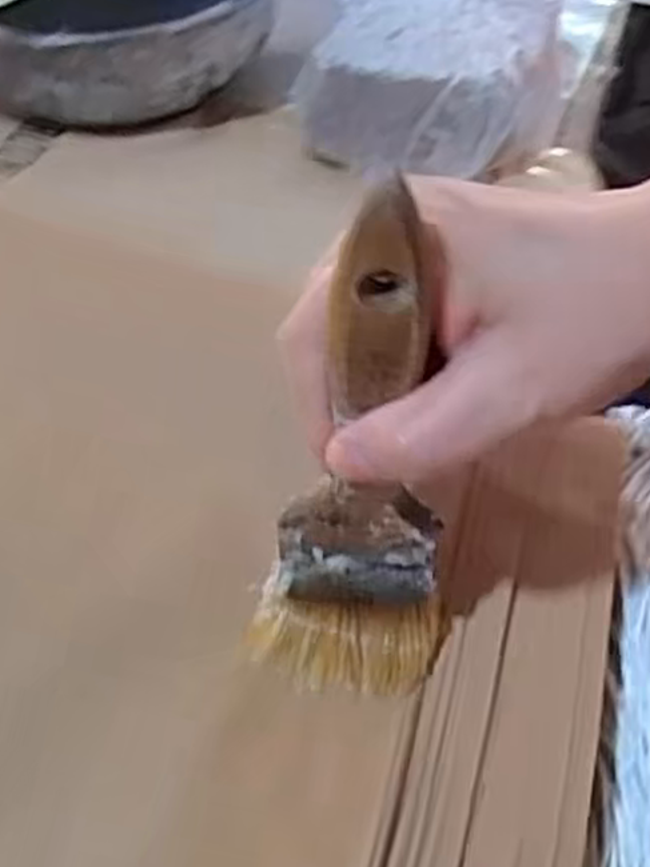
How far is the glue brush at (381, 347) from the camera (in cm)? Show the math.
Edges: (411, 189), (299, 676)
Real size parallel to the image plane ≈ 13.0 cm
Size in the image = √((411 − 299)² + (676 − 189)²) = 500 px
Focal length ≈ 990 px
Distance from the camera = focal length × real size / size in the image = 990 × 13.0 / 500 = 25.7 cm
